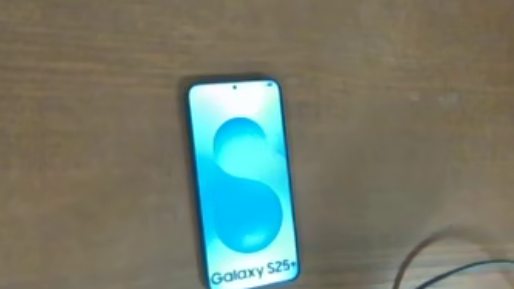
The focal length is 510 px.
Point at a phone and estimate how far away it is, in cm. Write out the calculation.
Position in the image: (251, 260)
Edge pixels: (233, 81), (254, 288)
Size in the image = √((254 - 233)² + (288 - 81)²) = 208 px
Actual size ≈ 15.8 cm
Depth = focal length · actual size / size in the image = 510 · 15.8 / 208 = 38.7 cm
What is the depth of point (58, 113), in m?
0.345
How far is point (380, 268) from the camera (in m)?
0.433
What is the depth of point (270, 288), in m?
0.396
